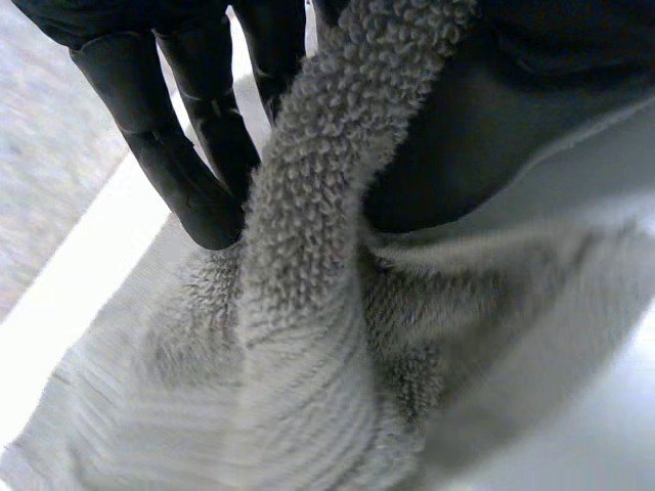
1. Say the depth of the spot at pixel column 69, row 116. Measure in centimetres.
48.8 cm.
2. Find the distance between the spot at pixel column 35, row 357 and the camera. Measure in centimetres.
35.2 cm.
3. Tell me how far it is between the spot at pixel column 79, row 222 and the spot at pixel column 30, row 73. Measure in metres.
0.178 m.
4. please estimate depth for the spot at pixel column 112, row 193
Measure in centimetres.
48.5 cm.
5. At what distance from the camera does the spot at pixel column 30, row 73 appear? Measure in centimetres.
45.7 cm.
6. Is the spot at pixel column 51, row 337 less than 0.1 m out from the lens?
No.
